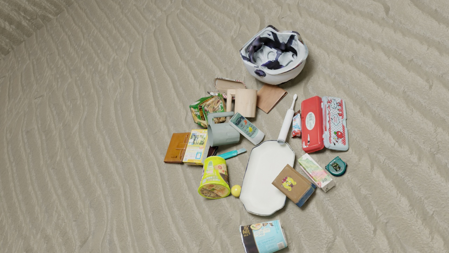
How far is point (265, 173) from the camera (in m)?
1.06
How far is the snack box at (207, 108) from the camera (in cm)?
127.2
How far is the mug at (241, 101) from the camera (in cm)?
122.6
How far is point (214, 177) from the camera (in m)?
1.08
